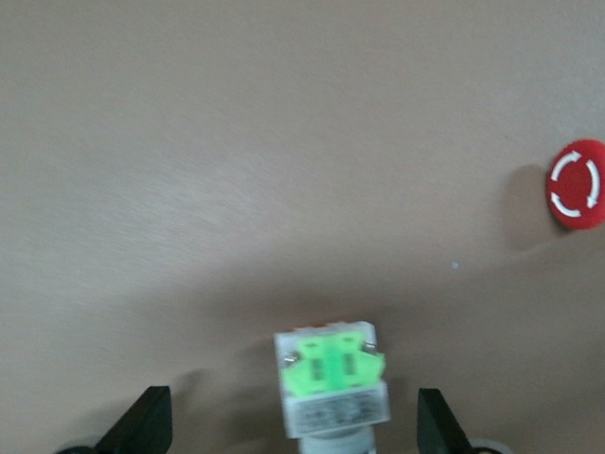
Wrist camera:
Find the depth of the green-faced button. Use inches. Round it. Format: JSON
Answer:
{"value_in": 6}
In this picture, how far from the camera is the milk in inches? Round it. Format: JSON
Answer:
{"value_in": null}
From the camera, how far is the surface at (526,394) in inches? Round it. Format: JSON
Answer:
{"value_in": 7}
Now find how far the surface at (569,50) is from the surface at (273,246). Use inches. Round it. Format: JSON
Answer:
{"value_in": 7}
